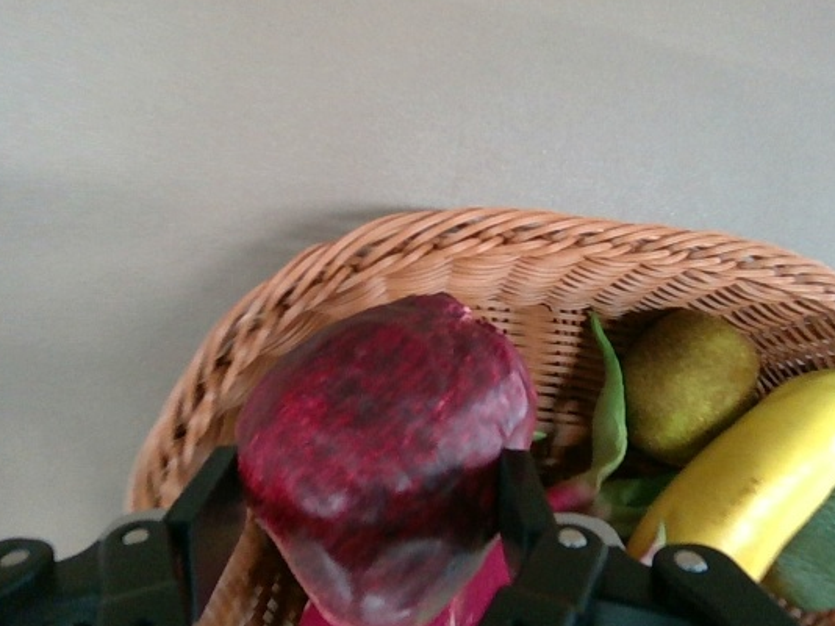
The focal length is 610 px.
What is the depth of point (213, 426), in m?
0.20
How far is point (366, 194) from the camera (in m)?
0.27
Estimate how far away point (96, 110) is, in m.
0.24
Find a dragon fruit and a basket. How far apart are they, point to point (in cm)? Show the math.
Dragon fruit: pixel (377, 426), depth: about 12.8 cm
Basket: pixel (530, 269), depth: about 24.0 cm
Difference in the image plane: about 6.4 cm
Depth difference = 24.0 - 12.8 = 11.2 cm
Distance = sqrt(difference in the image plane^2 + depth difference^2) = sqrt(6.4^2 + 11.2^2) = 12.9 cm
